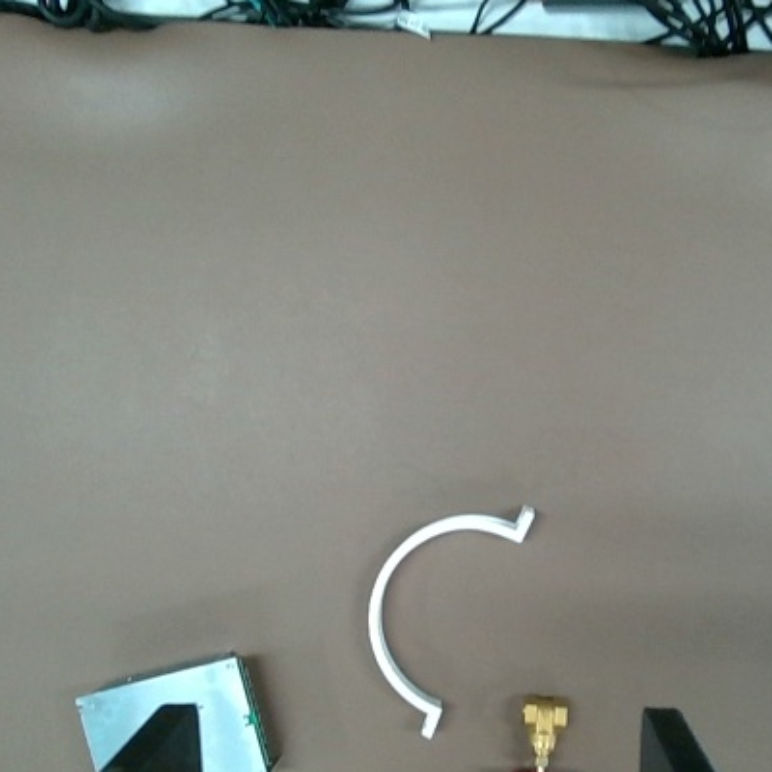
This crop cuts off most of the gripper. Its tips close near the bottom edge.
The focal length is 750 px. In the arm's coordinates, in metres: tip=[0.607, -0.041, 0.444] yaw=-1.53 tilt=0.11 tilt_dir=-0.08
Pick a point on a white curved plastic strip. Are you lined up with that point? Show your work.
White curved plastic strip: at (506, 529)
Where the gripper would land: (449, 552)
Gap right in the picture ~ 0.046 m
Gap up in the picture ~ 0.019 m
Picture right, in the arm's axes = (cos(yaw), sin(yaw)) = (cos(-1.53), sin(-1.53)) = (0.041, -0.999)
Picture up, in the arm's axes = (-sin(yaw), cos(yaw)) = (0.999, 0.041)
Move = gap right * picture right + gap up * picture up = 0.046 * (0.041, -0.999) + 0.019 * (0.999, 0.041) = (0.021, -0.045) m
New position = tip + move = (0.607, -0.041) + (0.021, -0.045) = (0.628, -0.086) m
Distance to move = sqrt(0.021**2 + (-0.045)**2) = 0.050 m
Lined up (within 0.02 m)? 0.050 >= 0.02, so no
